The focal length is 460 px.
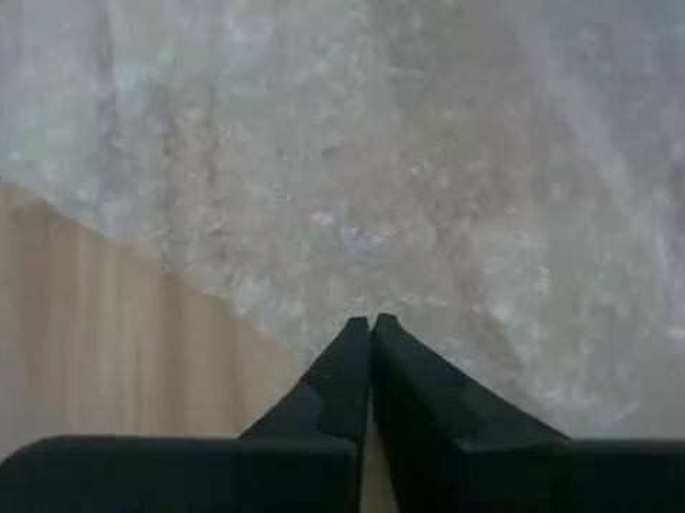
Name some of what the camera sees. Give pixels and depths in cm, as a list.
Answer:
- bubble wrap (437, 170): 12.0 cm

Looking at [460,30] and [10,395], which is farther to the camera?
[460,30]

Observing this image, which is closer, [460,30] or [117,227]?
[117,227]

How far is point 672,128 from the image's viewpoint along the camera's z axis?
125 millimetres

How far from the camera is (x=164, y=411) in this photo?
96 mm

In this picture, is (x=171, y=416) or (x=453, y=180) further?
(x=453, y=180)

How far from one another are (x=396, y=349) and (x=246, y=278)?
40 millimetres

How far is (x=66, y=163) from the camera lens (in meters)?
0.119

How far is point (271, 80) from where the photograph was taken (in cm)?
13.0

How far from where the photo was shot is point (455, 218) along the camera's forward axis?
115 millimetres

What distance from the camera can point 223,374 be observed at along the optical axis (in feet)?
0.325

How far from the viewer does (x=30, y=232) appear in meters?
0.111

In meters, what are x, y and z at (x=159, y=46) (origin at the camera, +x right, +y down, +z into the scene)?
(-0.055, -0.063, 0.135)

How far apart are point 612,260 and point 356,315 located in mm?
62

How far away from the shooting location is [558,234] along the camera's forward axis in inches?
4.47

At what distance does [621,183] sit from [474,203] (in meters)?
0.038

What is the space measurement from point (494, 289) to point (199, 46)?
0.108 meters

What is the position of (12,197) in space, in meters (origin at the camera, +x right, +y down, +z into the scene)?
(-0.085, -0.015, 0.114)
